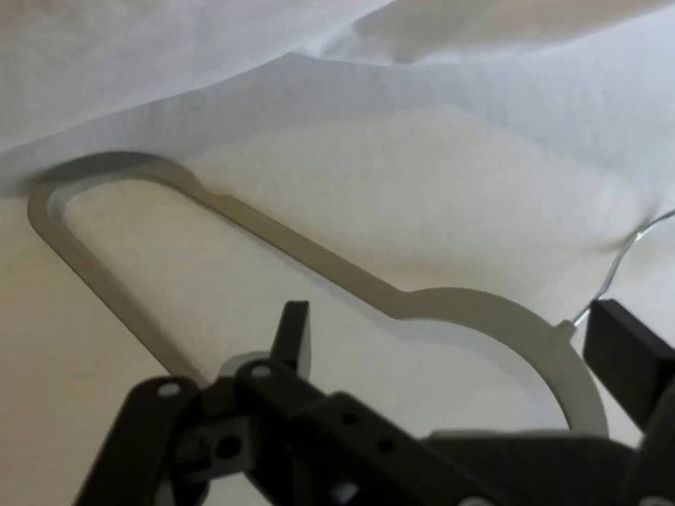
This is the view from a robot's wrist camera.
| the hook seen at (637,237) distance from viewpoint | 0.26 m. |
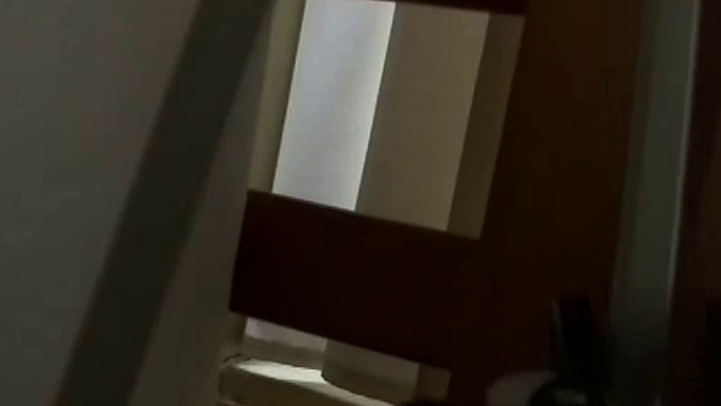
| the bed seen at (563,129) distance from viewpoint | 0.23 m. |
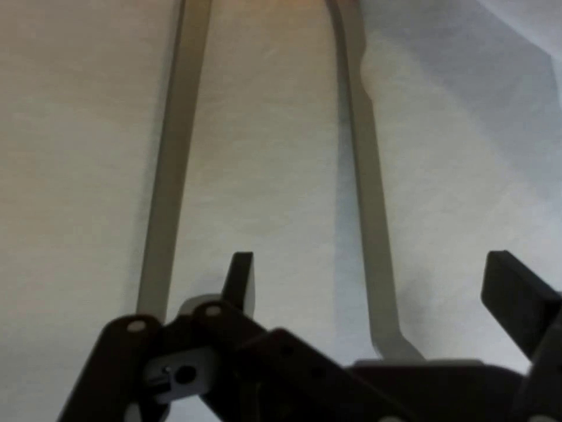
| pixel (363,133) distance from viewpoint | 0.17 m. |
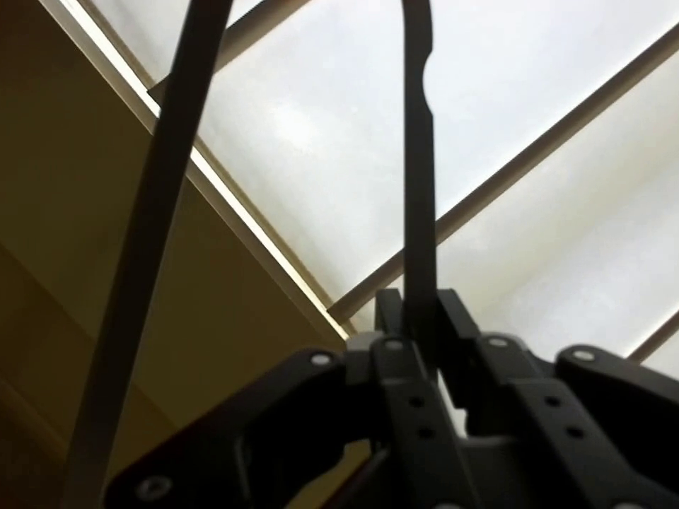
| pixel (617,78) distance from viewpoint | 0.48 m. |
